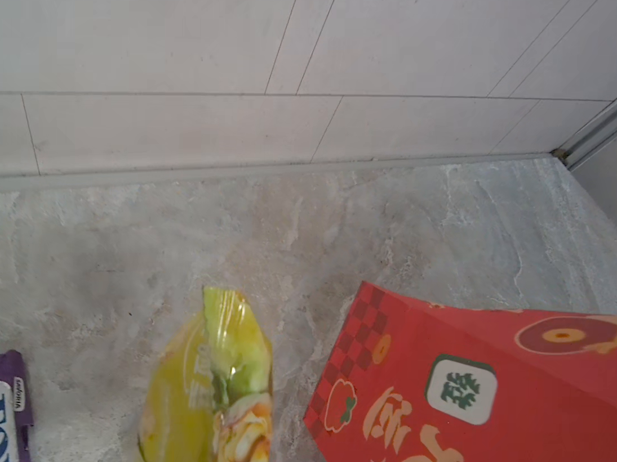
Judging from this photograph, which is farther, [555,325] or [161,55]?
[161,55]

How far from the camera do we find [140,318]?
299 millimetres

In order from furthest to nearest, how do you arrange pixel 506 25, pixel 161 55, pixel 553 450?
pixel 506 25, pixel 161 55, pixel 553 450

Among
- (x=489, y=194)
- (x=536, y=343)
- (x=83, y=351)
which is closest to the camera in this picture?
(x=536, y=343)

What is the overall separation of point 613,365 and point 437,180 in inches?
16.90

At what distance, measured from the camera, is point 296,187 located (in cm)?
47.6

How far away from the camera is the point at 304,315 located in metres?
0.37

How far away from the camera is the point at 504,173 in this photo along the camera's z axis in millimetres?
664

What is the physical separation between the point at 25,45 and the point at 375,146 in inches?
17.42

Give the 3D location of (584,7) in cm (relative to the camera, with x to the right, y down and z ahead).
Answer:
(28.6, -22.4, 56.1)

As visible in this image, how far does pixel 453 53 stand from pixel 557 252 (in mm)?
275

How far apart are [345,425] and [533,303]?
13.79 inches

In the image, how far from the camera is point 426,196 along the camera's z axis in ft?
1.84

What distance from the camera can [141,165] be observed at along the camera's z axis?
0.42 m

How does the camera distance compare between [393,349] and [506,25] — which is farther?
[506,25]

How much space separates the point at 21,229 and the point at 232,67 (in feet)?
0.83

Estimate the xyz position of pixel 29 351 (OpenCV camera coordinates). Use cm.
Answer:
(-21.7, 8.7, 24.2)

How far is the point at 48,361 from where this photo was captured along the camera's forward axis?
245 millimetres

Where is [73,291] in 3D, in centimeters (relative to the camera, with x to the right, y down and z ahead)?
(-20.4, 4.7, 28.7)

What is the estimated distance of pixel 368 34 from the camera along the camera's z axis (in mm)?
444

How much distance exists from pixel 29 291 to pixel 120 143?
0.599 feet

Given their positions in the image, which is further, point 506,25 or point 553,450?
point 506,25

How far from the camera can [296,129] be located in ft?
1.63
